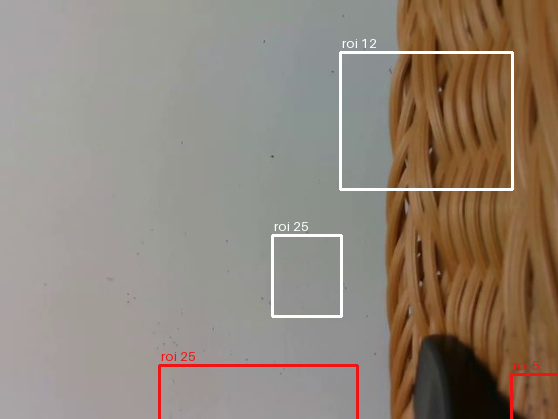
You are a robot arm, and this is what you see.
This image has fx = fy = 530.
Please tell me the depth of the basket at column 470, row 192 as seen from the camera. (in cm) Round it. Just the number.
11
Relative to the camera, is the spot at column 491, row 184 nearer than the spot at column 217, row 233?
yes
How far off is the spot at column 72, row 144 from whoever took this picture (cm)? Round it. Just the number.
26
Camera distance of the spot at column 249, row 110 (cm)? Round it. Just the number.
30
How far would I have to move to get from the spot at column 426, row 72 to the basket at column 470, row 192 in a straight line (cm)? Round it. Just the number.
3
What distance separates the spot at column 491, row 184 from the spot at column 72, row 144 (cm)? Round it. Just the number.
22
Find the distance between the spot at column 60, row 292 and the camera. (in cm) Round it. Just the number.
26
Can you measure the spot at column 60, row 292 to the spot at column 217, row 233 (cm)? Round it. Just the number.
8
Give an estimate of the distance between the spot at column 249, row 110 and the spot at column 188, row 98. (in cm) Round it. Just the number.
3
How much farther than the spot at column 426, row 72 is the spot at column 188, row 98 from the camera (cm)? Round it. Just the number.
16
